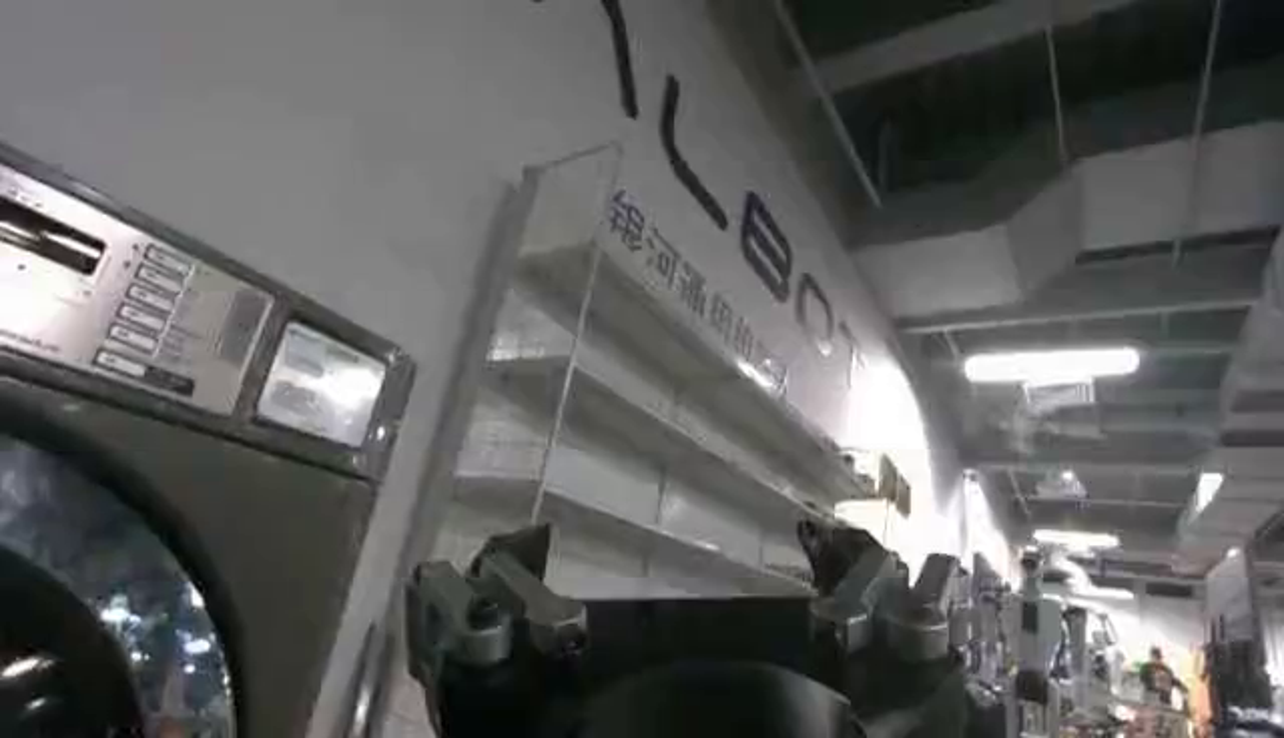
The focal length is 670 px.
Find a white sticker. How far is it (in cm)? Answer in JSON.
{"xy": [324, 386], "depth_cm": 58.8}
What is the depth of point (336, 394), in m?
0.60
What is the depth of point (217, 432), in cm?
50.8
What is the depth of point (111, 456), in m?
0.45
